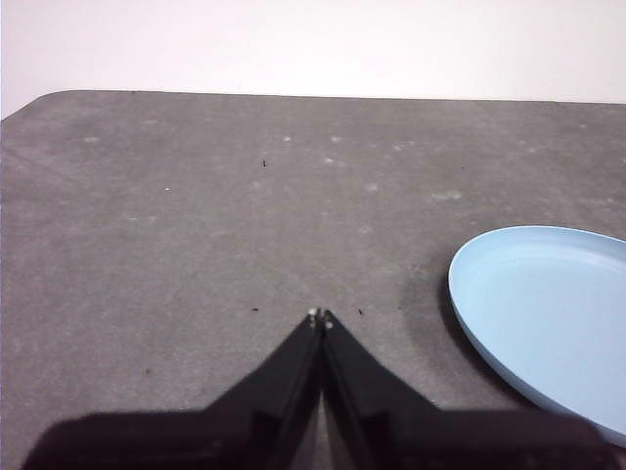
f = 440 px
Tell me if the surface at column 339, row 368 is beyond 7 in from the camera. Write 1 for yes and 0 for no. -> 0
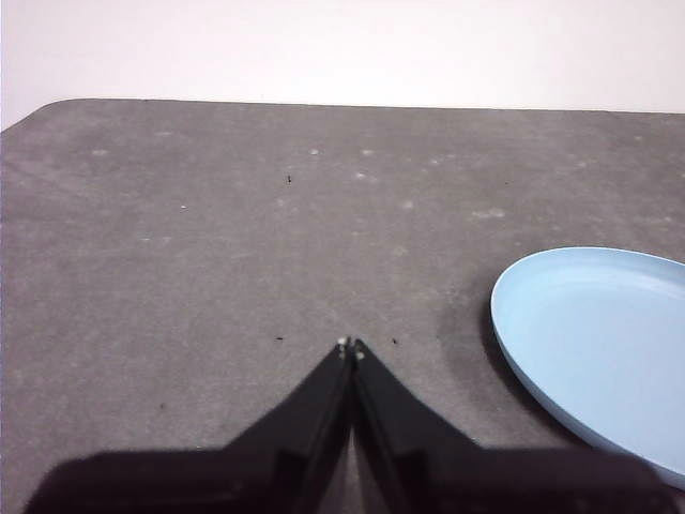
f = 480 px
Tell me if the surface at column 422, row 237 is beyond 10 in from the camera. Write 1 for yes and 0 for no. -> 1
